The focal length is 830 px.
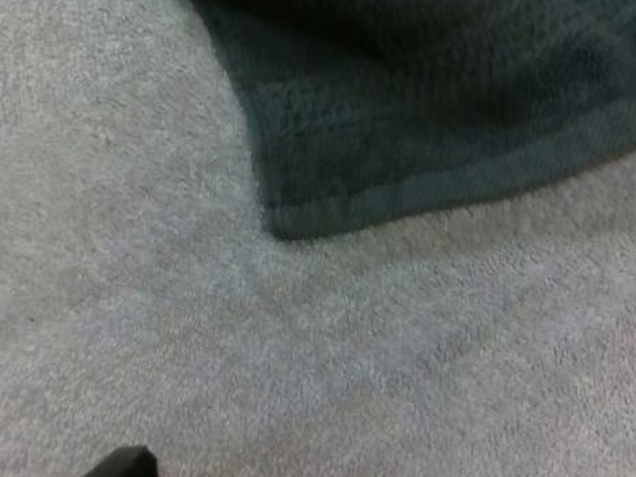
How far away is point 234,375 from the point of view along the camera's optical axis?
0.960ft

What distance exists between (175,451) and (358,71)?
0.505 ft

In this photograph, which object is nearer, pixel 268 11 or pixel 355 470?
pixel 355 470

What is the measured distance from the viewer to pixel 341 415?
11.35 inches

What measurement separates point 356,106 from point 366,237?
50 mm

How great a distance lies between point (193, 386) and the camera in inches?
11.48

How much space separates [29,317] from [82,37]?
10.9 centimetres

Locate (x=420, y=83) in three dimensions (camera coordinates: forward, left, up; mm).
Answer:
(312, -39, 58)

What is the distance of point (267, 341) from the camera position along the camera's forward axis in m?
0.30

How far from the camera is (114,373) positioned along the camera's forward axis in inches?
11.54

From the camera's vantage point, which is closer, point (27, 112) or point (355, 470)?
point (355, 470)

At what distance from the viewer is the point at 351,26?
1.020 ft

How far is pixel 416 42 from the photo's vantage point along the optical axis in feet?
1.02

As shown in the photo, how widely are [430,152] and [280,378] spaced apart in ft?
0.33

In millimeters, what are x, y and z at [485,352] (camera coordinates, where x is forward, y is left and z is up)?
(294, -60, -41)

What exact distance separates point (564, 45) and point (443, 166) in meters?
0.06

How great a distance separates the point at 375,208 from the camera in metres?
0.31

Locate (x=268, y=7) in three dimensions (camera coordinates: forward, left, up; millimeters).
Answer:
(320, 19, 88)

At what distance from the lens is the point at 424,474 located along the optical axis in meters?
0.28

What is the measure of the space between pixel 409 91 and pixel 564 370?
11.8 centimetres
